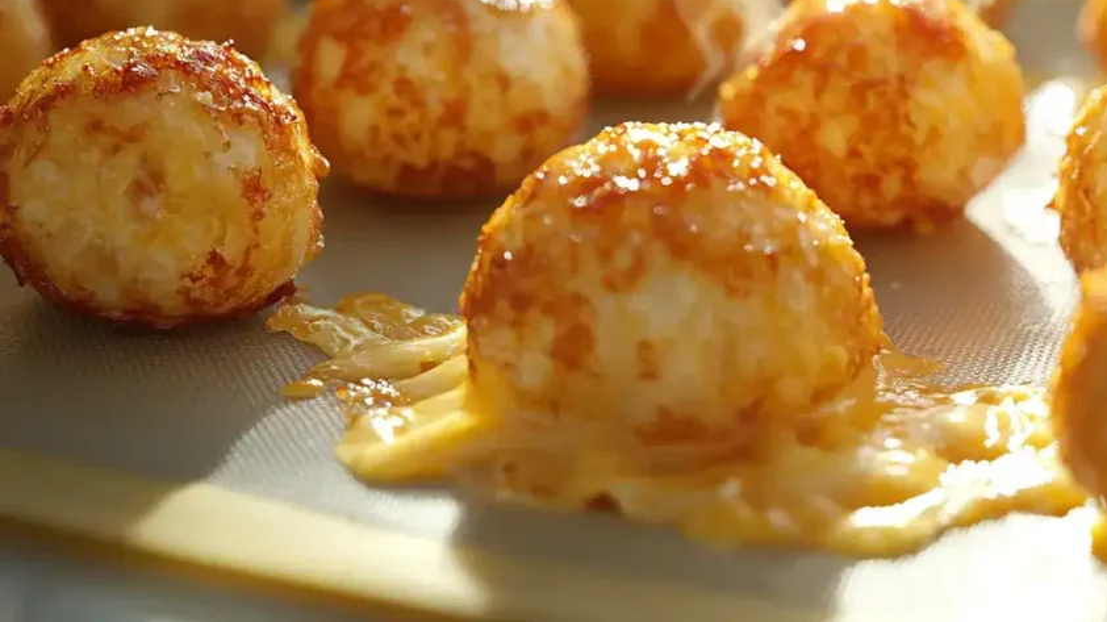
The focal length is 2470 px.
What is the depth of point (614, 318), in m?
0.245
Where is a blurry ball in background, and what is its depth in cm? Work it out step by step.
Pixel: (885, 101)
Opposite edges: (739, 71), (1022, 128)
Size in the image = sqrt((1022 - 739)^2 + (128 - 71)^2) = 289 px
True size: about 3.5 cm
Depth = focal length * true size / size in the image = 2470 * 3.5 / 289 = 29.9 cm
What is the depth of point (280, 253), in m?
0.275
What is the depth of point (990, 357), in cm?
27.3
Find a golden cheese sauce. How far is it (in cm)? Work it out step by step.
Pixel: (713, 491)
Opposite edges: (295, 389), (1082, 497)
Size in the image = sqrt((1082 - 295)^2 + (497 - 389)^2) = 794 px
True size: about 8.0 cm
Depth = focal length * true size / size in the image = 2470 * 8.0 / 794 = 24.9 cm
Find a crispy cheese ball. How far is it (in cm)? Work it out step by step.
Pixel: (668, 288)
Opposite edges: (466, 284), (874, 300)
Size in the image = sqrt((874 - 466)^2 + (300 - 284)^2) = 408 px
True size: about 4.1 cm
Depth = focal length * true size / size in the image = 2470 * 4.1 / 408 = 24.8 cm
